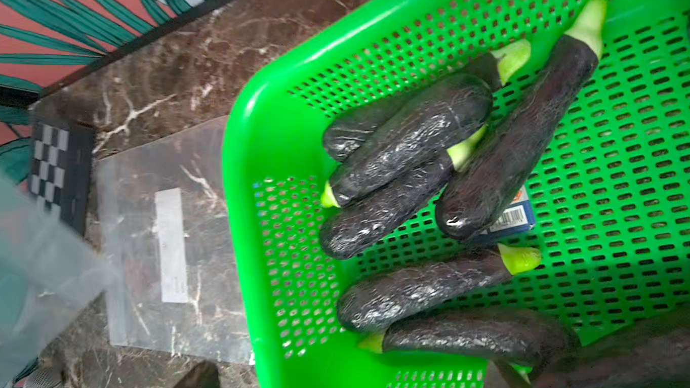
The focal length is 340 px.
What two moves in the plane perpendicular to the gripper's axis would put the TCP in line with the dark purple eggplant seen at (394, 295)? Go 3.3 cm right and 9.6 cm down.
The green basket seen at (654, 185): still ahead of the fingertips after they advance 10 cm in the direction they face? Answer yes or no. yes
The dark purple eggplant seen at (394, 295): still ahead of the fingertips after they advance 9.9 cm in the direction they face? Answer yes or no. yes
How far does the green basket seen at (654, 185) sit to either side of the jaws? Should be 18.8 cm right.
